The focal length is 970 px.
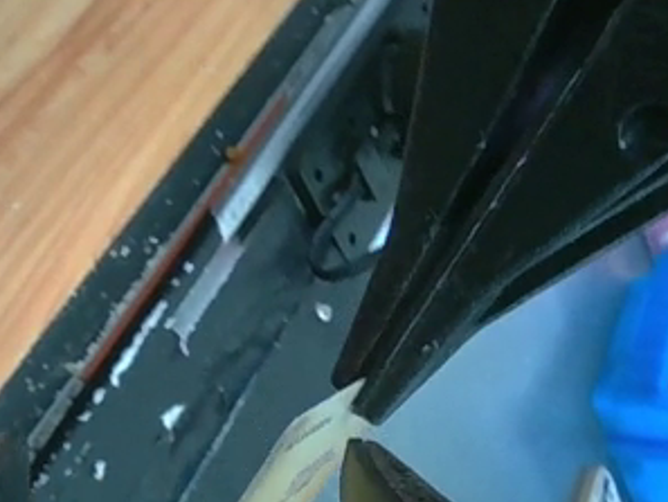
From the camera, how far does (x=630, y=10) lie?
134 millimetres

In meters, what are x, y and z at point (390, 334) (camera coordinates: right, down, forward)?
(0.010, 0.015, 0.181)

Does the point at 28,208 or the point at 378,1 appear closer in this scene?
the point at 28,208

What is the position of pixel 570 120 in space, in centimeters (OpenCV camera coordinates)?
(3.3, -1.8, 14.8)

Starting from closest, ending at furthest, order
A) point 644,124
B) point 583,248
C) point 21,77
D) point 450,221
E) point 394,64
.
point 644,124, point 450,221, point 583,248, point 21,77, point 394,64

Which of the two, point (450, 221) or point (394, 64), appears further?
point (394, 64)

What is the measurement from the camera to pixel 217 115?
0.418 metres

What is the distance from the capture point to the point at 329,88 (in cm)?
48.0

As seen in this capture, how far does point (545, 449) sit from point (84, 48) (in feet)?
1.520

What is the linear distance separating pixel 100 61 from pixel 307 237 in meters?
0.144

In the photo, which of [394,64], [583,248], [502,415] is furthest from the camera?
[502,415]

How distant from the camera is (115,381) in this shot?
364mm

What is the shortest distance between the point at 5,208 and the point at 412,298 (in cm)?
19.4

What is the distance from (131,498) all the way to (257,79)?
193mm

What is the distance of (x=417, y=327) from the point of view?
17.7cm

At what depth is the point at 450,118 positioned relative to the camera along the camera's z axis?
0.160 m

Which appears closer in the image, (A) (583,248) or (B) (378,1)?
(A) (583,248)

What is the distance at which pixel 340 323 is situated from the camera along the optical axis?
1.574 feet

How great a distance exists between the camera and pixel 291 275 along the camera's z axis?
45.4 centimetres

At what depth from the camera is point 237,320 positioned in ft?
1.385

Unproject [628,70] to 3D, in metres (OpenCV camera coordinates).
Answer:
(0.039, -0.024, 0.140)

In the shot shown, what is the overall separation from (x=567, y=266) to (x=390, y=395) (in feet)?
0.143

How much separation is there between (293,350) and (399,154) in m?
0.129
